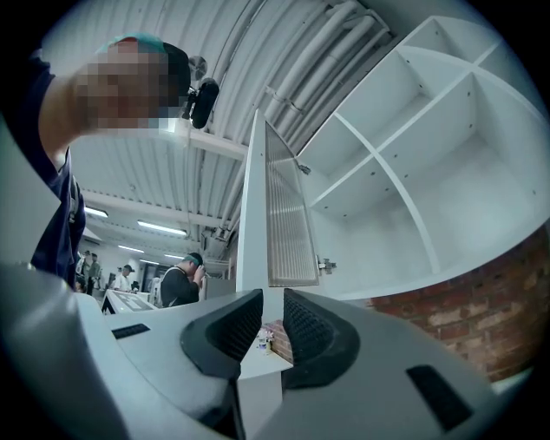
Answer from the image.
The estimated depth of point (193, 185) from the camera is 2.00 m.
The camera's distance to point (213, 144) is greater than its distance to point (182, 134) by 0.23 m.
Ranking point (317, 139) and point (228, 109) by depth, the farther comes out as point (228, 109).
The distance between the lens and point (167, 238) is 3.54 m.
Point (183, 151) lies at roughly 1.47 m from the camera.
